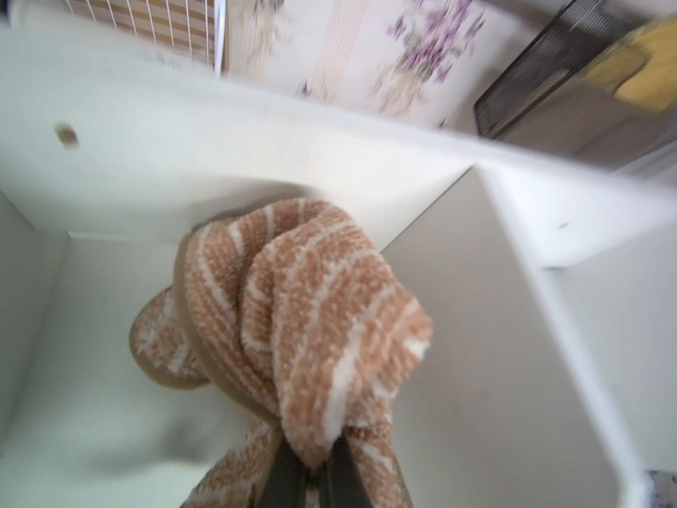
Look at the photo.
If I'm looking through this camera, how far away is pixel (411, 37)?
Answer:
35.7 centimetres
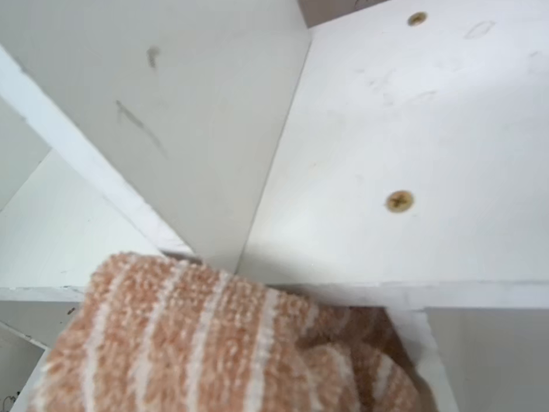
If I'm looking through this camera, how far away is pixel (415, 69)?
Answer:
15.2 centimetres
